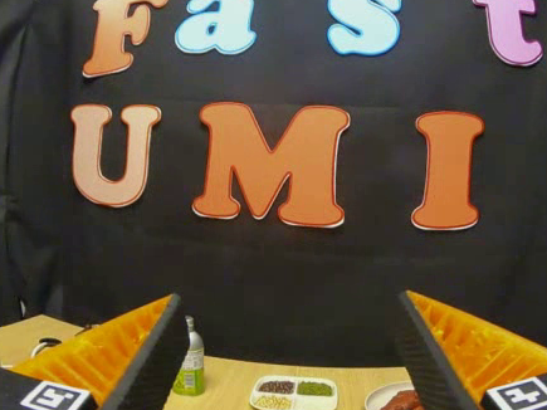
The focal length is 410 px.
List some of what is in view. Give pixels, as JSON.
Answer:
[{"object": "green bottle", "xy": [191, 362]}]

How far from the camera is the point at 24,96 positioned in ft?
3.876

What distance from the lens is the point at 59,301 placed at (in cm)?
120.4

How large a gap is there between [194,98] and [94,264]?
0.619 meters

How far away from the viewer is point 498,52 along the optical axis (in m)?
0.857

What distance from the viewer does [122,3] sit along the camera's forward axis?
1121mm

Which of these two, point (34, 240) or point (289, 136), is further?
point (34, 240)

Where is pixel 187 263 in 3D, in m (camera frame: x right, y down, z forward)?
(-0.215, 0.175, 1.029)

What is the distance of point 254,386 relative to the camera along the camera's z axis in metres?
0.736

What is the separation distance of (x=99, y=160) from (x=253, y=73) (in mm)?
521

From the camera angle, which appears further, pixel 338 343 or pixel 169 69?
pixel 169 69

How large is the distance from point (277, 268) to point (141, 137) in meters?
0.529

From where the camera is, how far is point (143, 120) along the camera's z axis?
106.2 centimetres

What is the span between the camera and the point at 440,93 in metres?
0.888

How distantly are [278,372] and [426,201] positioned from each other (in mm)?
546

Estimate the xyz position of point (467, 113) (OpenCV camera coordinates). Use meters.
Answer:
(0.456, -0.231, 0.873)

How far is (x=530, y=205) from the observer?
835 millimetres

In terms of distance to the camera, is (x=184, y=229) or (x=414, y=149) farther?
(x=184, y=229)
